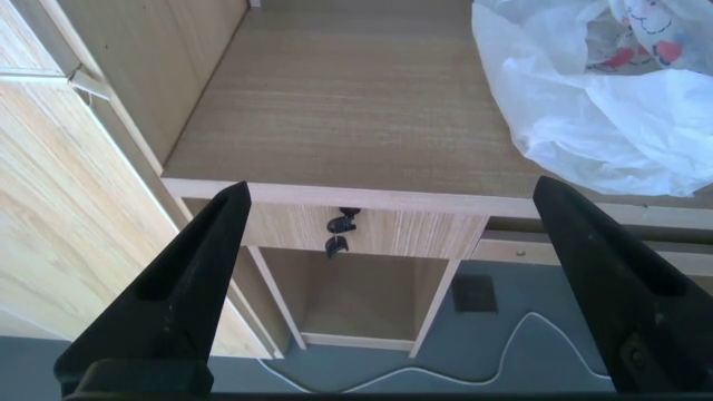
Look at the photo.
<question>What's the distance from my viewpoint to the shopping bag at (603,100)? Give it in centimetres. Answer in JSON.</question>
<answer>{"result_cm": 25.6}</answer>
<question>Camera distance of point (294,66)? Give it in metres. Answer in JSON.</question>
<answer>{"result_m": 0.410}</answer>
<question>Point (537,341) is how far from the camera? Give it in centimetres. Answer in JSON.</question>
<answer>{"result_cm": 86.0}</answer>
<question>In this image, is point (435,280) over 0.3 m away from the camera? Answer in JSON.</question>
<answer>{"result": true}</answer>
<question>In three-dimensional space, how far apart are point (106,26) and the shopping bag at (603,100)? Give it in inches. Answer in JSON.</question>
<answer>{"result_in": 13.4}</answer>
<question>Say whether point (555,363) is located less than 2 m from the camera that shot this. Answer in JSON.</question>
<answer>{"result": true}</answer>
